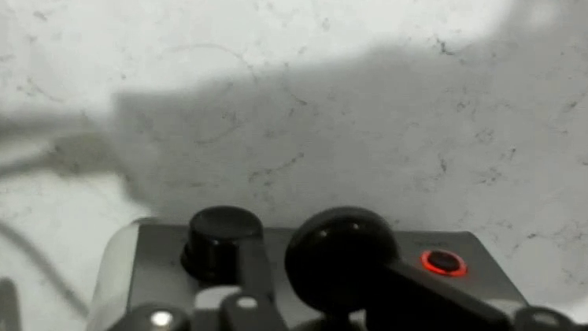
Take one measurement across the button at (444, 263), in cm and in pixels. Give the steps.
Actual span ≈ 1.6 cm
Endpoints: (419, 259), (467, 267)
Span in the image = √((467 − 419)² + (267 − 259)²) = 49 px
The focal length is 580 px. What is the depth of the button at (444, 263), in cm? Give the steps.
Depth = focal length × actual span ÷ span in the image = 580 × 1.6 ÷ 49 = 18.9 cm
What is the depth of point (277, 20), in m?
0.208
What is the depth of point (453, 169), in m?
0.241
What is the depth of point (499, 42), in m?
0.215
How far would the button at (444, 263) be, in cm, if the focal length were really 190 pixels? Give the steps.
Depth = focal length × actual span ÷ span in the image = 190 × 1.6 ÷ 49 = 6.2 cm
